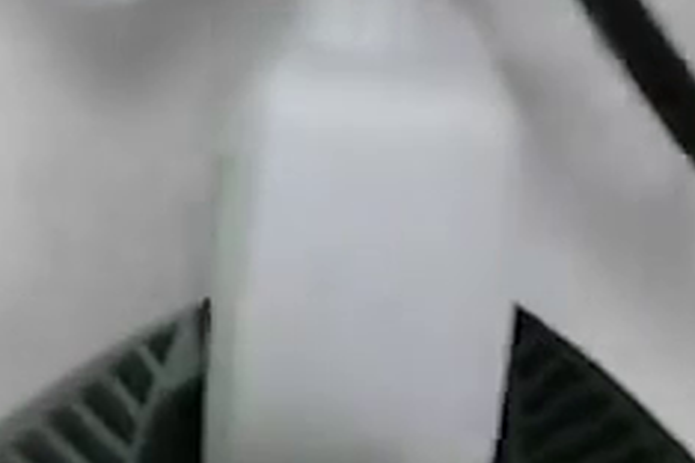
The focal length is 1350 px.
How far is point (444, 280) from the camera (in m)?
0.09
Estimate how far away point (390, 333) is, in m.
0.09
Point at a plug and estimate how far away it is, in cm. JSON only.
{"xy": [357, 256], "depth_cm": 9.2}
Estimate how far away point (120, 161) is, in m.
0.11
